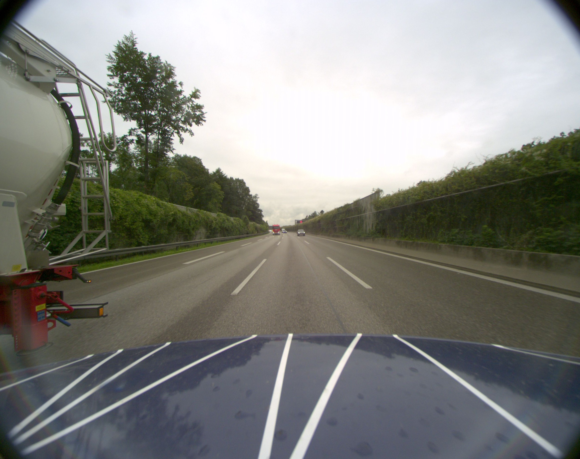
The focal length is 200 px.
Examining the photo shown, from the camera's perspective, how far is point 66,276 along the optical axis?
8.34ft

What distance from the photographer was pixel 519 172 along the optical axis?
5938mm

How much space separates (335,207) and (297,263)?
23962 millimetres

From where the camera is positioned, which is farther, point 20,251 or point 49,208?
point 49,208

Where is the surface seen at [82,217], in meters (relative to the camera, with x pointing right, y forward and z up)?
(-2.97, 2.91, 0.20)

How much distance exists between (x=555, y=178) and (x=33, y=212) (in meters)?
10.2

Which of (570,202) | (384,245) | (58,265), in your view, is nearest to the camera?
(58,265)

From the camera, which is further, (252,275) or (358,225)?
(358,225)

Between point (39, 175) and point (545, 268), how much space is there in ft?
31.0

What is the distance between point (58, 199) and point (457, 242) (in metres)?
11.6

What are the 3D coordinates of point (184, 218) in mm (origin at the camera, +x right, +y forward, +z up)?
(-10582, 20209, 1348)

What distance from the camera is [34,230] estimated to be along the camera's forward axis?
222 centimetres

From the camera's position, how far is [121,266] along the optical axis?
10.7 metres

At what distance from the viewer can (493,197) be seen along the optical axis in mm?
7375

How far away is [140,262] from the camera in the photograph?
11881 millimetres

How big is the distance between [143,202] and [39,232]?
14886mm

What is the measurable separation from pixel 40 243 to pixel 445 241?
1165 cm

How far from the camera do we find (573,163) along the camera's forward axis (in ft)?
17.1

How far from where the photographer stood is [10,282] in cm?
211

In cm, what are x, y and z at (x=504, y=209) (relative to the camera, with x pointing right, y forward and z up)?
(730, 697, 76)

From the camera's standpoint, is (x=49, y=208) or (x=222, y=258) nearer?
(x=49, y=208)

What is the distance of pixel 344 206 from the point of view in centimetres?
2650

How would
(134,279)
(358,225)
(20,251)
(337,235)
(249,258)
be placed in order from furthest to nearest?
(337,235) → (358,225) → (249,258) → (134,279) → (20,251)
